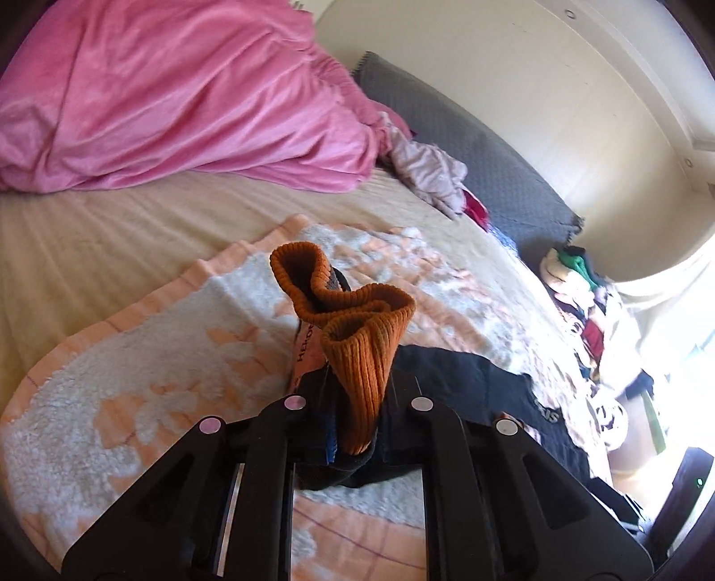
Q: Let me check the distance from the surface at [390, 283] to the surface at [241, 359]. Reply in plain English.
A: Around 20.2cm.
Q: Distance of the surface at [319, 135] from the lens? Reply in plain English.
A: Around 39.8cm.
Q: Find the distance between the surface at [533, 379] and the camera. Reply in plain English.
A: Around 44.3cm.
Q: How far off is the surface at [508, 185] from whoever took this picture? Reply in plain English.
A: Looks like 169.7cm.
